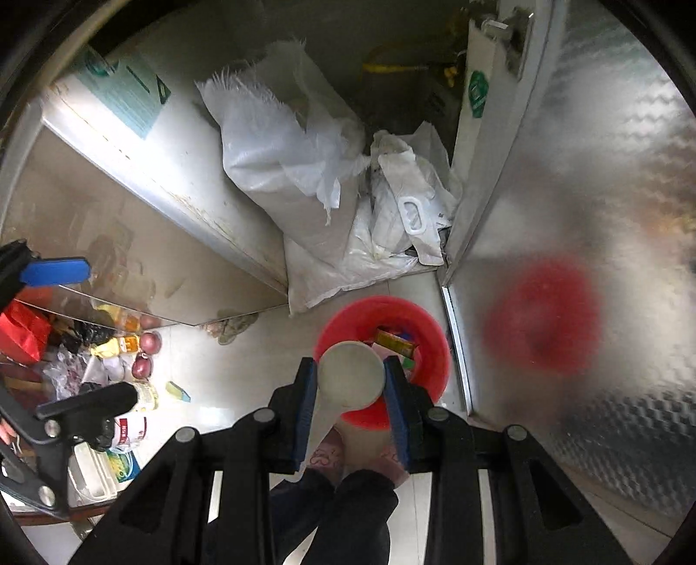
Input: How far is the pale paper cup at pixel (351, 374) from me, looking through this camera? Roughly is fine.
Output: About 12 centimetres
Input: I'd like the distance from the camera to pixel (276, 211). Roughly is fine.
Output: About 38 centimetres
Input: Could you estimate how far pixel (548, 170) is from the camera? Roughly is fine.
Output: About 13 centimetres
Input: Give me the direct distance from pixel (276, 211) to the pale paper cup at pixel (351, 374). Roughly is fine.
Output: About 33 centimetres
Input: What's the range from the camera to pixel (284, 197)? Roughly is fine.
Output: About 34 centimetres
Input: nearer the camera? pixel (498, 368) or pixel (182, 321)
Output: Pixel (498, 368)
